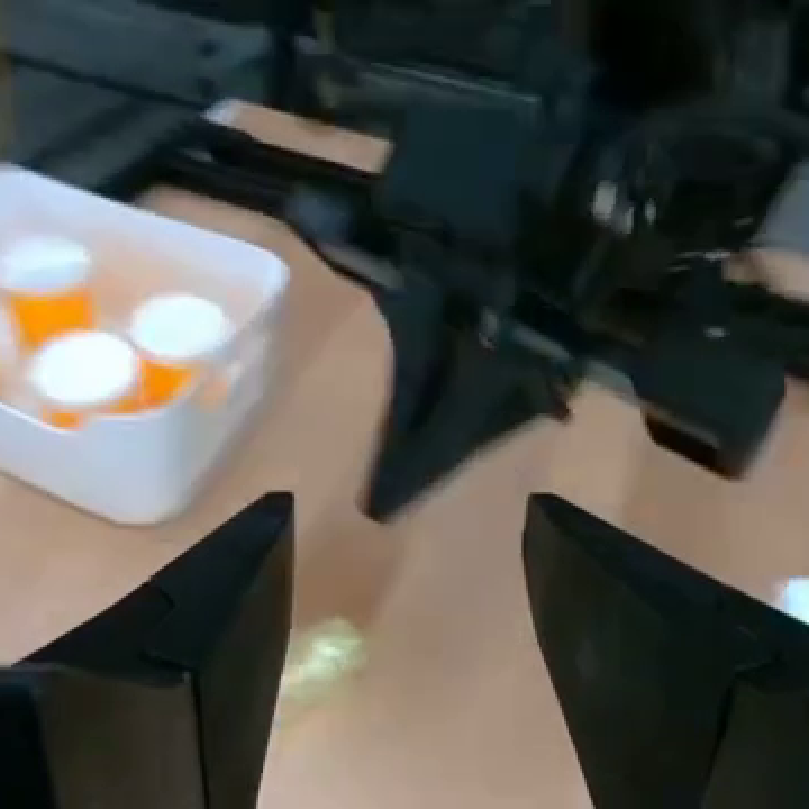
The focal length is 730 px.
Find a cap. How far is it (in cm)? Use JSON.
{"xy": [178, 324], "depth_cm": 33.8}
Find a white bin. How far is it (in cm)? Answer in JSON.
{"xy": [126, 468], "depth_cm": 30.6}
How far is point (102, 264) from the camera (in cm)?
40.3
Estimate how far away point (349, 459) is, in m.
0.385
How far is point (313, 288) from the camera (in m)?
0.492
